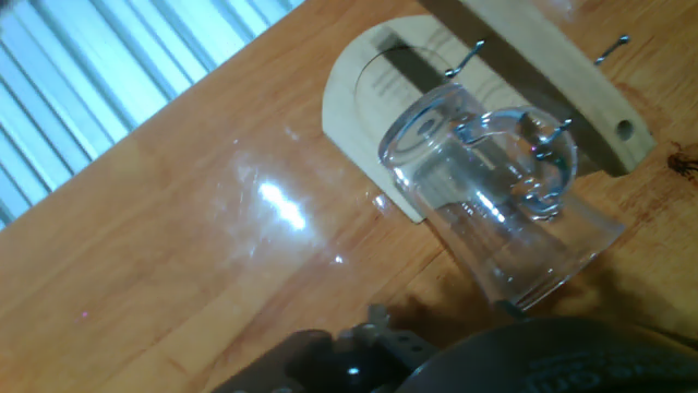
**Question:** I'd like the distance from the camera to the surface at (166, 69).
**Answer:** 45.5 cm.

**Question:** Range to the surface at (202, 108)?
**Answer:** 45.0 cm.

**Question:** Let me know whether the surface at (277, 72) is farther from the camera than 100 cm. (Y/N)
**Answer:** N.

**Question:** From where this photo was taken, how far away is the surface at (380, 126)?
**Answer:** 44.3 cm.

